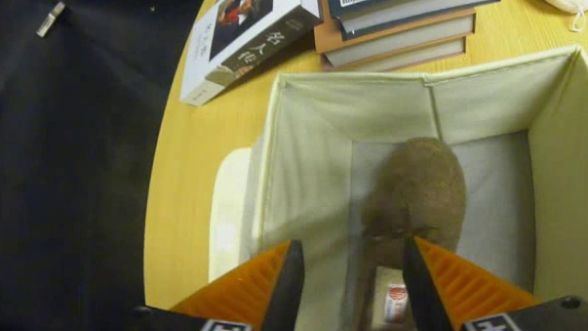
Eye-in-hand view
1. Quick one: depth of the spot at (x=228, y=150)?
0.444 meters.
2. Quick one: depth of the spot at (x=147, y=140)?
0.853 meters.
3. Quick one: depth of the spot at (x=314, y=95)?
0.227 meters.
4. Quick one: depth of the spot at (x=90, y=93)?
0.725 meters.
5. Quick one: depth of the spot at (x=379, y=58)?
0.320 meters.
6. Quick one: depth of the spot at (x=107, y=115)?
0.765 meters.
